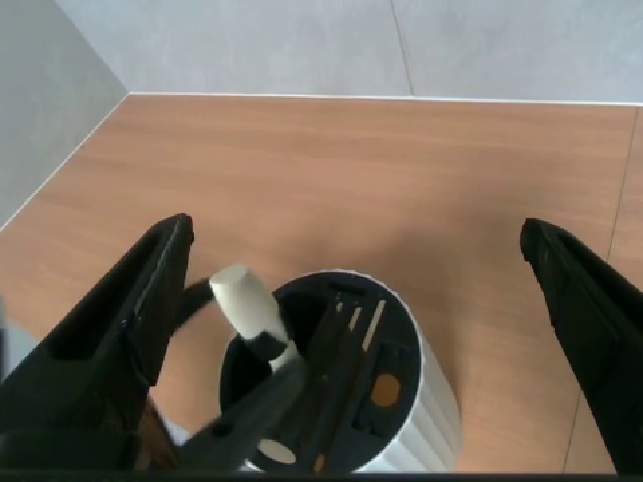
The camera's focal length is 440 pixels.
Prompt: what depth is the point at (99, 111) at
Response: Around 1081 millimetres.

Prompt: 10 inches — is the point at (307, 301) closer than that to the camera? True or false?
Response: False.

